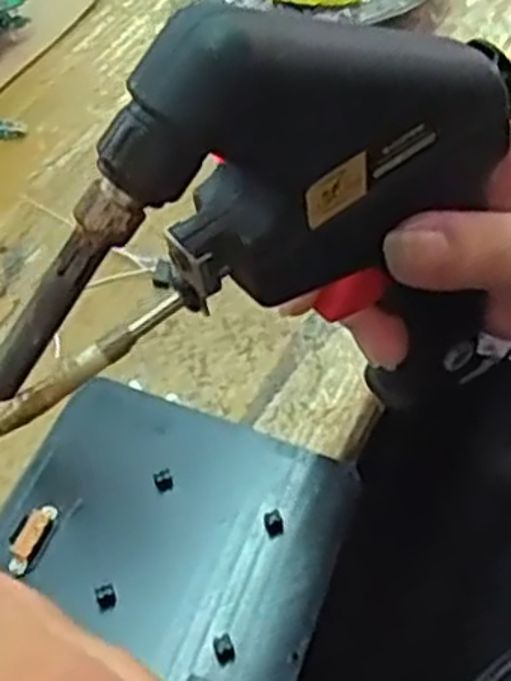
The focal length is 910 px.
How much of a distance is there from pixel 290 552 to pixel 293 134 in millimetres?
175

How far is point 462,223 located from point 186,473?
5.85 inches

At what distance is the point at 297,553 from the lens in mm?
321

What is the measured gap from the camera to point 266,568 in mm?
318

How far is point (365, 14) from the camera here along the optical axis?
1.626ft

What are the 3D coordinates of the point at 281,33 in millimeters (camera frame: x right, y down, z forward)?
(5, -61, 175)

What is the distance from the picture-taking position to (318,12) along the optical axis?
50.2 centimetres

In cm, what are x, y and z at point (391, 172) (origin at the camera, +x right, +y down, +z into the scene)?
(3.2, -4.0, 21.4)

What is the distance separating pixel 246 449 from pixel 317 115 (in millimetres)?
180

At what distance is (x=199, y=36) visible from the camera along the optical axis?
0.163 m

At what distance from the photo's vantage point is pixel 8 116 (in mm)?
465

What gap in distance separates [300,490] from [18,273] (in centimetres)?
16.0

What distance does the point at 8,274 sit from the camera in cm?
40.0

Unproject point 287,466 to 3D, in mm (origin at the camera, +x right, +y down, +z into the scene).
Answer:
(11, 43, 339)

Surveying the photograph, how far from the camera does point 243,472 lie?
1.106ft

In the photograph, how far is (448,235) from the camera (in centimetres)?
23.1

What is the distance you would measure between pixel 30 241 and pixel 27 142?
7.5 cm
